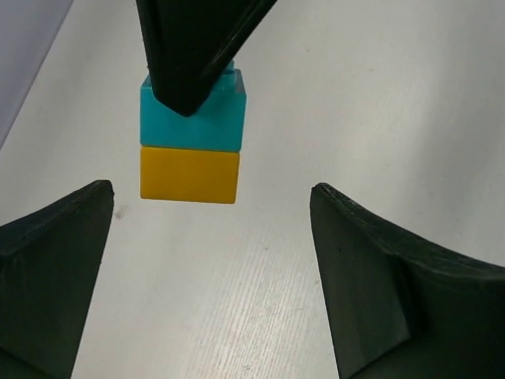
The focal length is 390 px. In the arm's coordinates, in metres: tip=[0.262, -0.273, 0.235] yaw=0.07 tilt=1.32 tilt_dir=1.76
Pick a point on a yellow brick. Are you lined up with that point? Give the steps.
Yellow brick: at (174, 174)
Going straight down, the gripper lands at: (208, 190)
Error right in the picture ≈ 0.003 m
Error up in the picture ≈ -0.003 m
Picture right, in the arm's axes = (cos(yaw), sin(yaw)) = (cos(0.07), sin(0.07)) = (0.998, 0.070)
Picture up, in the arm's axes = (-sin(yaw), cos(yaw)) = (-0.070, 0.998)
Move = error right × picture right + error up × picture up = 0.003 × (0.998, 0.070) + (-0.003) × (-0.070, 0.998) = (0.003, -0.003) m
New position = tip + move = (0.262, -0.273) + (0.003, -0.003) = (0.265, -0.276) m
Distance to move = √(0.003² + (-0.003)²) = 0.004 m
Lined up (within 0.02 m)? 0.004 < 0.02, so yes
